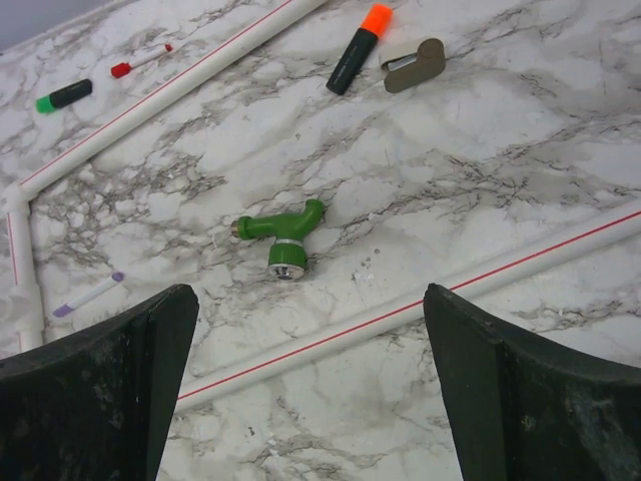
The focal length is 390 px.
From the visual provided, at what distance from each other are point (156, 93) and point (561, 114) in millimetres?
481

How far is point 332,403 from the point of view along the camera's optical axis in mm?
388

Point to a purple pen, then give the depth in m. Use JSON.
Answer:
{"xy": [88, 297], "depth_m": 0.527}

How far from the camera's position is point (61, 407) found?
0.244 ft

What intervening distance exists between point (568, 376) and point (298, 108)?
443 mm

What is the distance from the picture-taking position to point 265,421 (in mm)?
410

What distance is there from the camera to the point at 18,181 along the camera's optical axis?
22.92 inches

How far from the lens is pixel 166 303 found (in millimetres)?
122

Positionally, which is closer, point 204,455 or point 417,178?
point 417,178

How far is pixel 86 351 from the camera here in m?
0.08

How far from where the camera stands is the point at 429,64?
0.39 m

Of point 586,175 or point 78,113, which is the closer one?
point 586,175

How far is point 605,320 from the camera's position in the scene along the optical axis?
1.046ft

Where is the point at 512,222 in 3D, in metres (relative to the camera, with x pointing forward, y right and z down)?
(0.357, 0.172, -0.019)

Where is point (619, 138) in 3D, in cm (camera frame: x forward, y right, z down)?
(33.7, 25.7, -9.1)

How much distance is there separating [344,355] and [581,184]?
26.8 centimetres

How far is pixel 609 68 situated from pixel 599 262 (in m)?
0.18

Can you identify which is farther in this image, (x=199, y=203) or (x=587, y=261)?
(x=199, y=203)
